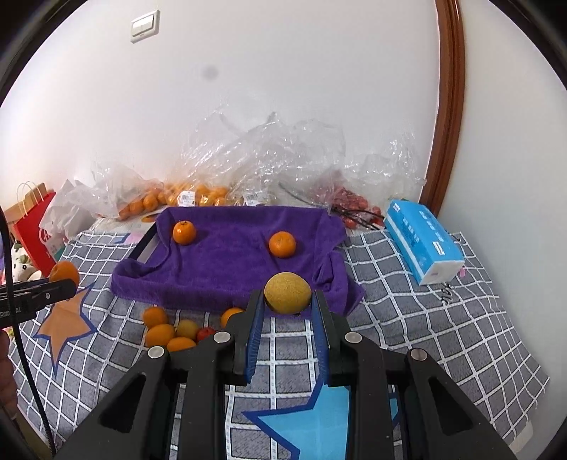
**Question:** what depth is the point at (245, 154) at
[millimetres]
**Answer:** About 440 millimetres.

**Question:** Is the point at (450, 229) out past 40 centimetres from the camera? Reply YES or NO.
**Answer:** YES.

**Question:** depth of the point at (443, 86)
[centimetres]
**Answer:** About 35.1 centimetres.

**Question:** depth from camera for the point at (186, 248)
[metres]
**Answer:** About 0.351 metres.

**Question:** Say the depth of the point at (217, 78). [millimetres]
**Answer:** About 384 millimetres.

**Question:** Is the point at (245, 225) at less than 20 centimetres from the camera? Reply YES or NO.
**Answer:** NO.

